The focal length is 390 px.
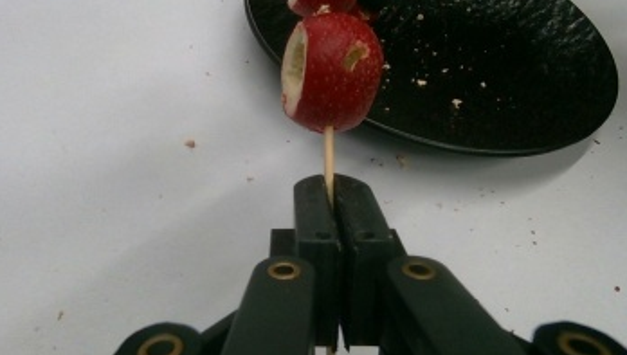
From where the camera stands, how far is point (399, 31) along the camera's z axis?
0.773 feet

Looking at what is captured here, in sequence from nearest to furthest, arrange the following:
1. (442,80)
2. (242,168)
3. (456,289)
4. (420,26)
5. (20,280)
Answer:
(456,289) → (20,280) → (242,168) → (442,80) → (420,26)

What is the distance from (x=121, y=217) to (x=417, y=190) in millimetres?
125

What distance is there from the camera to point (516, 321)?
0.150 metres

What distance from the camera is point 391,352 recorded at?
0.074 m

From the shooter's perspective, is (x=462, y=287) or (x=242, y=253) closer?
(x=462, y=287)

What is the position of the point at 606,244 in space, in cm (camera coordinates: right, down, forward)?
(12.9, 3.0, 17.9)

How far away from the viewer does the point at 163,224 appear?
148mm

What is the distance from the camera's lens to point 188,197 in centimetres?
15.7

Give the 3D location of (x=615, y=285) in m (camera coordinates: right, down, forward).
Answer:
(0.124, 0.045, 0.167)

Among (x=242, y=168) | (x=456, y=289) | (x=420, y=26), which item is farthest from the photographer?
(x=420, y=26)

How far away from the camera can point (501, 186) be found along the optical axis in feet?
0.619

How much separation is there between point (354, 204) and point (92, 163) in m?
0.123

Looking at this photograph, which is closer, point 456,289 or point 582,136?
point 456,289

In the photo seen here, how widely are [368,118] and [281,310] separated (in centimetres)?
12.0

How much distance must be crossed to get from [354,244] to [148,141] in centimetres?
12.7

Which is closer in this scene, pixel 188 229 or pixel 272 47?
pixel 188 229

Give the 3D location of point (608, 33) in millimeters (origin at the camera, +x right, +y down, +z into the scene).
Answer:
(208, -102, 292)

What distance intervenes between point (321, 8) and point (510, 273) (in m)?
0.127

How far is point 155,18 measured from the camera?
22.0cm

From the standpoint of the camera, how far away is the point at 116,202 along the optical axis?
0.150 metres

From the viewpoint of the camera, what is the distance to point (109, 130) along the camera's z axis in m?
0.169
